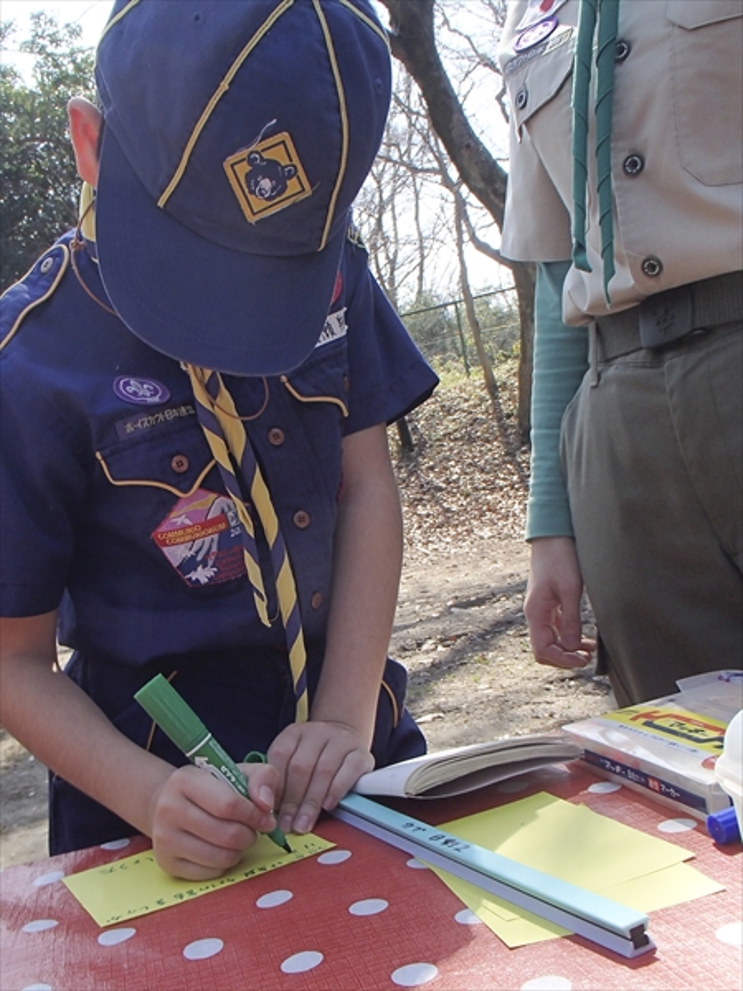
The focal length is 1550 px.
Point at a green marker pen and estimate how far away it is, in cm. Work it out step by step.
Pixel: (195, 739)
Edge pixels: (146, 684), (291, 851)
Size in pixels = √((291 − 146)² + (851 − 684)²) = 221 px
Real size ≈ 13.7 cm
Distance = focal length × real size ÷ size in pixels = 1550 × 13.7 ÷ 221 = 96.1 cm
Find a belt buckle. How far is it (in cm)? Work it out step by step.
Pixel: (666, 317)
Edge pixels: (643, 346), (690, 289)
Size in pixels = √((690 − 643)² + (346 − 289)²) = 74 px
Real size ≈ 5.7 cm
Distance = focal length × real size ÷ size in pixels = 1550 × 5.7 ÷ 74 = 119.4 cm
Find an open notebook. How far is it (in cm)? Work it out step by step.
Pixel: (468, 767)
Edge pixels: (354, 790), (580, 745)
Size in pixels = √((580 − 354)² + (790 − 745)²) = 230 px
Real size ≈ 14.8 cm
Distance = focal length × real size ÷ size in pixels = 1550 × 14.8 ÷ 230 = 99.7 cm
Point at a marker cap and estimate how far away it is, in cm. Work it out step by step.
Pixel: (172, 714)
Edge pixels: (146, 684), (198, 744)
Size in pixels = √((198 − 146)² + (744 − 684)²) = 79 px
Real size ≈ 4.9 cm
Distance = focal length × real size ÷ size in pixels = 1550 × 4.9 ÷ 79 = 96.1 cm
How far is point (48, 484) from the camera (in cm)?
105.3
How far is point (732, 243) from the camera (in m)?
1.135
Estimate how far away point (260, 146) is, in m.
0.991
